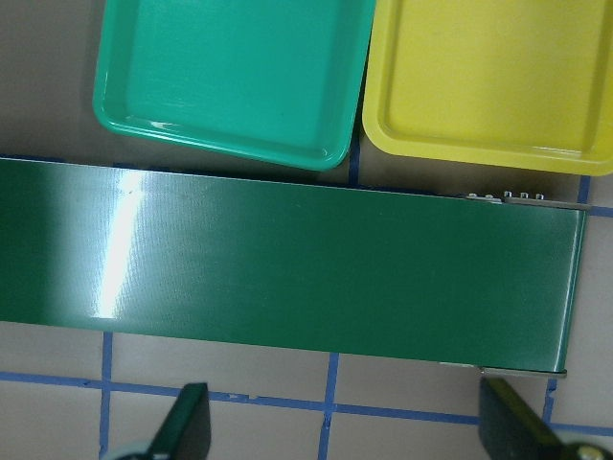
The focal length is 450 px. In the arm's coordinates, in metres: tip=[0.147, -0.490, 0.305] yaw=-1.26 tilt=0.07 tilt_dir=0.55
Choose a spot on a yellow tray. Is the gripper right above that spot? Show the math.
Yellow tray: at (486, 81)
Where the gripper would land: (327, 282)
Gap right in the image: about 0.162 m
Gap up in the image: about 0.187 m
Image right, in the arm's axes = (cos(yaw), sin(yaw)) = (cos(-1.26), sin(-1.26)) = (0.306, -0.952)
Image up, in the arm's axes = (-sin(yaw), cos(yaw)) = (0.952, 0.306)
Move = gap right * image right + gap up * image up = 0.162 * (0.306, -0.952) + 0.187 * (0.952, 0.306) = (0.228, -0.097) m
Goal = tip + move = (0.147, -0.490) + (0.228, -0.097) = (0.375, -0.587) m
Distance to move = sqrt(0.228^2 + (-0.097)^2) = 0.248 m
Lined up (within 0.02 m)? 0.248 >= 0.02, so no
